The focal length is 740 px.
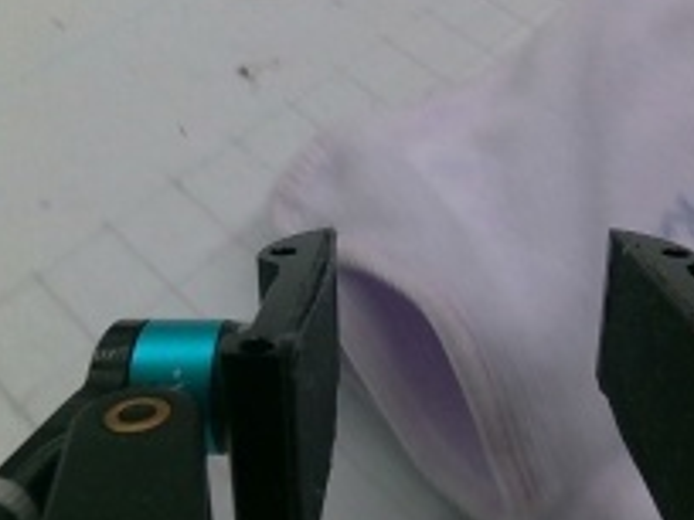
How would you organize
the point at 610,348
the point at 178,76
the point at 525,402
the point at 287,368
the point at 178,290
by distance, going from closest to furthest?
1. the point at 287,368
2. the point at 610,348
3. the point at 525,402
4. the point at 178,290
5. the point at 178,76

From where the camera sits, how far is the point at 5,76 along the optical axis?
0.676 feet

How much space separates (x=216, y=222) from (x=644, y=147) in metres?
0.110

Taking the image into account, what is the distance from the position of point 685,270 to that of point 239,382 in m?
0.057

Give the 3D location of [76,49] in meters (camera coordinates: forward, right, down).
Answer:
(0.213, -0.076, -0.059)

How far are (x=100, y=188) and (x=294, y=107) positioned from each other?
0.055 metres

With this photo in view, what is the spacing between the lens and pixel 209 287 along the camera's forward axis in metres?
0.172

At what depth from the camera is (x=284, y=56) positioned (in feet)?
0.704

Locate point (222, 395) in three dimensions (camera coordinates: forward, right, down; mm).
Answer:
(79, -13, 14)

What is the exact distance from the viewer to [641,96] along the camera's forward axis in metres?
0.189

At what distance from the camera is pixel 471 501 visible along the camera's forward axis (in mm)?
142

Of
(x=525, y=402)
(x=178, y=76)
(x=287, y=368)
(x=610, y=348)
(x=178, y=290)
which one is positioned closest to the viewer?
(x=287, y=368)

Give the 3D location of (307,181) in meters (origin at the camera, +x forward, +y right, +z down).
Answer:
(0.183, -0.009, -0.019)

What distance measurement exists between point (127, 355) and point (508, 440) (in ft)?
0.245

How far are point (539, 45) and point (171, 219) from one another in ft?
0.383

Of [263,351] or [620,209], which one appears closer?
[263,351]

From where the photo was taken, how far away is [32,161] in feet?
0.624

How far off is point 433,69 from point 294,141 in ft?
0.160

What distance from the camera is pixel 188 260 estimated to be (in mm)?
176

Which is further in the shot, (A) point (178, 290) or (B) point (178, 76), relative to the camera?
(B) point (178, 76)

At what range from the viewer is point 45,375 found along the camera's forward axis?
0.522ft

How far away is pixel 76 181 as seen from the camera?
0.187 metres

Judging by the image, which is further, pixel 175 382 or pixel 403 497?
pixel 403 497
